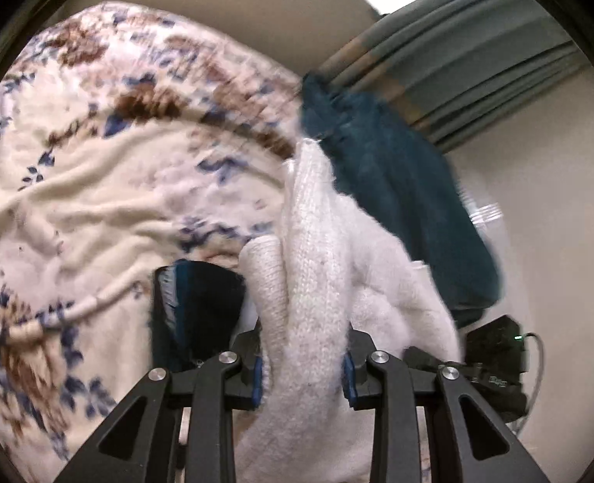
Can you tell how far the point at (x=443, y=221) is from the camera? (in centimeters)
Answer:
50.6 cm.
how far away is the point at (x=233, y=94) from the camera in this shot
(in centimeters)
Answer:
48.7 cm.
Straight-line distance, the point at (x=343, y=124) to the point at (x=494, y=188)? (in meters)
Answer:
0.920 m.
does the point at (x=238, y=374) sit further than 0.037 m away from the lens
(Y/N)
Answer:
Y.
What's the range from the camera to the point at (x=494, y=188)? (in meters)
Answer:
0.870 m.
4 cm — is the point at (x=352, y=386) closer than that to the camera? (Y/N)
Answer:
N.
